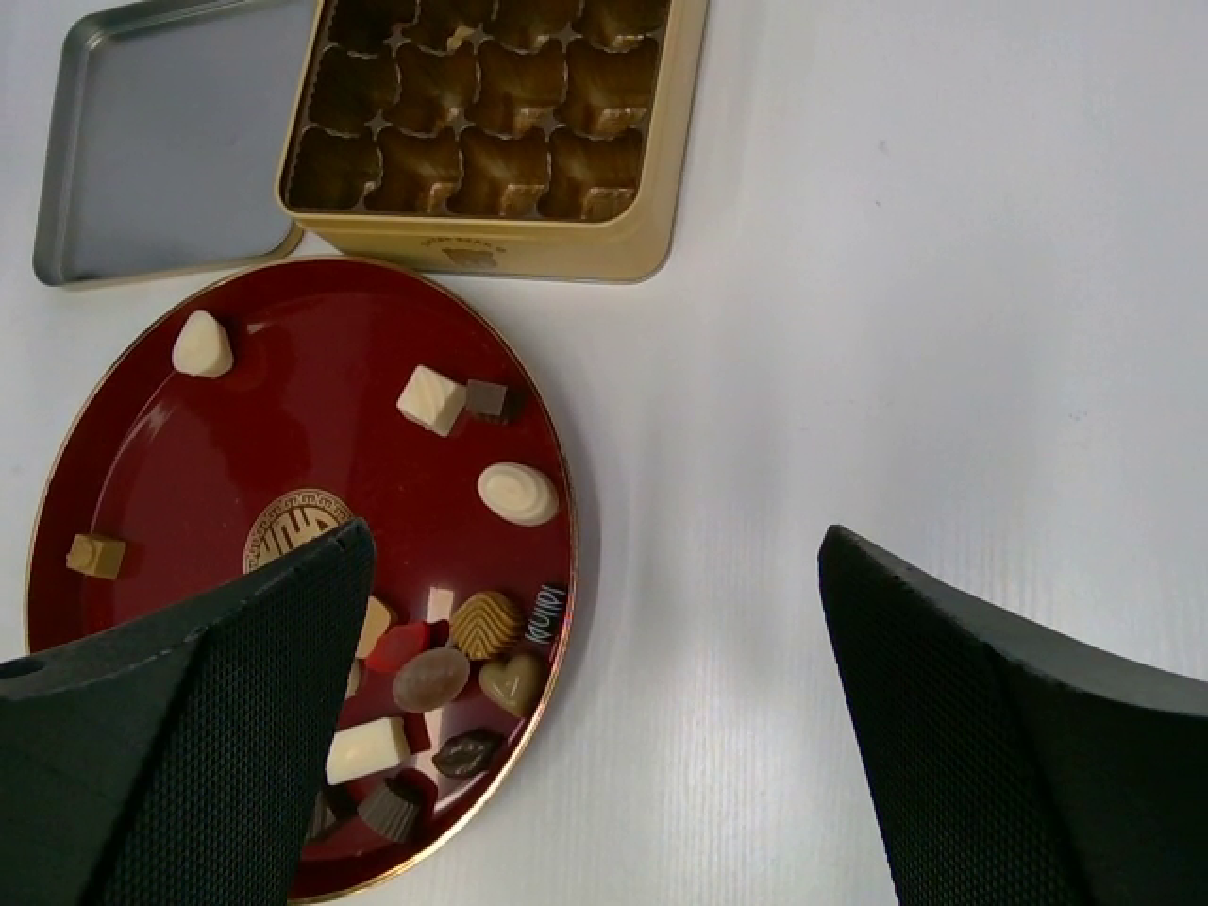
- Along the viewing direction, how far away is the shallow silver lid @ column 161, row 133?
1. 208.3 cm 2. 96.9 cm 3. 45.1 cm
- 3. 45.1 cm
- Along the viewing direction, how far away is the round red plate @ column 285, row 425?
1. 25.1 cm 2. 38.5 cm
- 2. 38.5 cm
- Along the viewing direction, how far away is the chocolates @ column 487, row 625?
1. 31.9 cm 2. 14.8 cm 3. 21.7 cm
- 1. 31.9 cm
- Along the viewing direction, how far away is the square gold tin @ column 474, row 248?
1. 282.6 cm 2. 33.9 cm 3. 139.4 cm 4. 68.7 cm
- 2. 33.9 cm
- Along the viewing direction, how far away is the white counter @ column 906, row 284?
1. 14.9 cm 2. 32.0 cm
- 2. 32.0 cm
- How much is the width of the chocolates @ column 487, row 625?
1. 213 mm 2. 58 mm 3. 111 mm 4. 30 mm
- 4. 30 mm
